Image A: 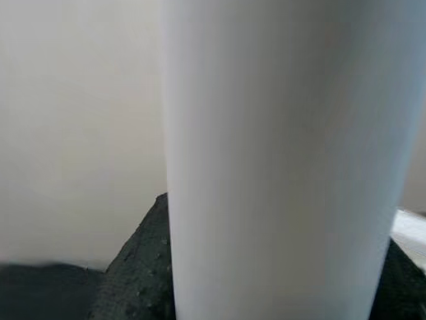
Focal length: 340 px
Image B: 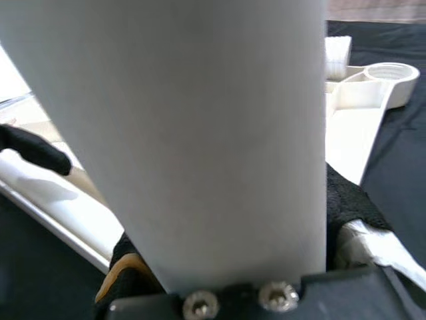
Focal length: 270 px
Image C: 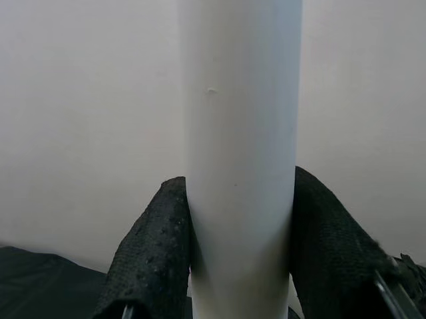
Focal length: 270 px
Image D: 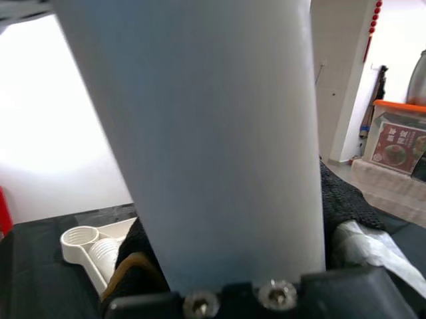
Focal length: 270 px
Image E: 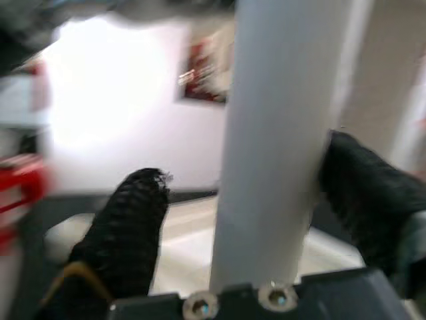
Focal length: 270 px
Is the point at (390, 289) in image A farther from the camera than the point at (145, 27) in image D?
yes
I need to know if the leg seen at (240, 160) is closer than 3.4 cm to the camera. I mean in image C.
no
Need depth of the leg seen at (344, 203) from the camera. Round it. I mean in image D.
7 cm
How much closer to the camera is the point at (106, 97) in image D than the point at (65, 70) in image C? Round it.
36 cm
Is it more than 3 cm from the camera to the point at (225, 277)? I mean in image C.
yes
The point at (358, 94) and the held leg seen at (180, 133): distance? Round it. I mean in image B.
34 cm
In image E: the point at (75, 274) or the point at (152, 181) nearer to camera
the point at (75, 274)
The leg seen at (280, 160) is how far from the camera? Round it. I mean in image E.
8 cm
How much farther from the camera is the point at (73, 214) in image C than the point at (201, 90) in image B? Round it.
42 cm
